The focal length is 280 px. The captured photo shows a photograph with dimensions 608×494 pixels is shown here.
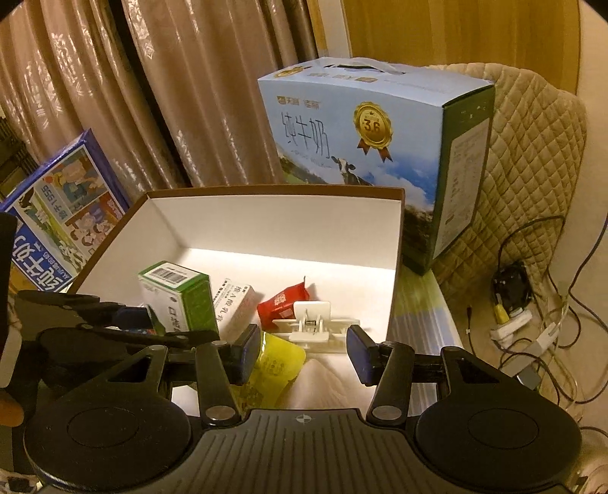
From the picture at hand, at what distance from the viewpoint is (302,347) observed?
0.257 meters

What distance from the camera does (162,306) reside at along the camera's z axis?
0.195 m

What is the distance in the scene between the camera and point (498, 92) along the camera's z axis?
30.9 cm

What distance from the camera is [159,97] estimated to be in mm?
1040

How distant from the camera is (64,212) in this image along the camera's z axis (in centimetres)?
36.9

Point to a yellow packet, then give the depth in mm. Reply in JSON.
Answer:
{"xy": [273, 365], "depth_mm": 243}

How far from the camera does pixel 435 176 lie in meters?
0.213

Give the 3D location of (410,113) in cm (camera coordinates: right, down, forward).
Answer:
(8.5, -11.9, 19.3)

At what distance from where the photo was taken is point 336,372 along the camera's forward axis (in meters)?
0.255

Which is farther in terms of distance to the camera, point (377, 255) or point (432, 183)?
point (377, 255)

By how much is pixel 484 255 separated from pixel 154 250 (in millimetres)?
633

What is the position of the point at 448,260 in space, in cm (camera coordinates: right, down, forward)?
(29.2, -0.5, 52.4)

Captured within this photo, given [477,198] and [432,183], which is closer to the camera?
[432,183]

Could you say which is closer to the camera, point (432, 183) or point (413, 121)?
point (413, 121)

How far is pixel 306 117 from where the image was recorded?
12.07 inches

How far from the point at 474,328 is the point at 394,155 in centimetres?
51.4

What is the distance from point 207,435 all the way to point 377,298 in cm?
27.9

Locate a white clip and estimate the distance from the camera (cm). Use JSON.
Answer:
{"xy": [311, 323], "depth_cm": 25.7}

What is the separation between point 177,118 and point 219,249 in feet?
3.622
